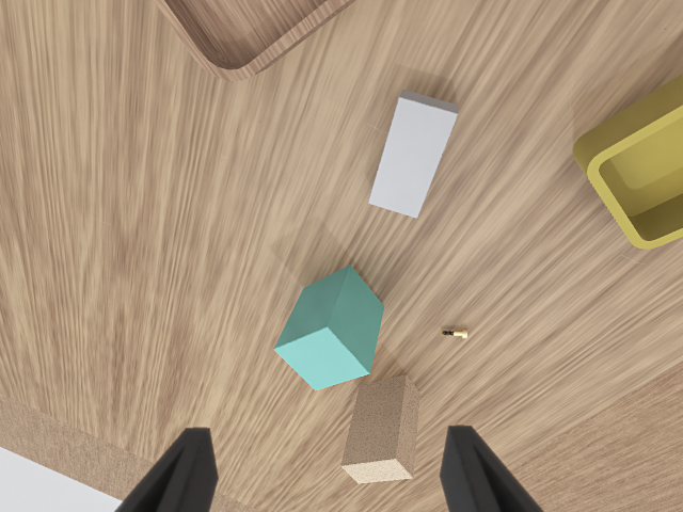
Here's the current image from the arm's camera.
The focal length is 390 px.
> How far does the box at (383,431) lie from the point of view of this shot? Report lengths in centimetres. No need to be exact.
around 38 cm
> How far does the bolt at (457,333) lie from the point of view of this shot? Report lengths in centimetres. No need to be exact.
around 37 cm
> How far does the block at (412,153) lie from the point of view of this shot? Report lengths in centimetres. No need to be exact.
around 27 cm
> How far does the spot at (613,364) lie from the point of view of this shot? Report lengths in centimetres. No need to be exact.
around 35 cm
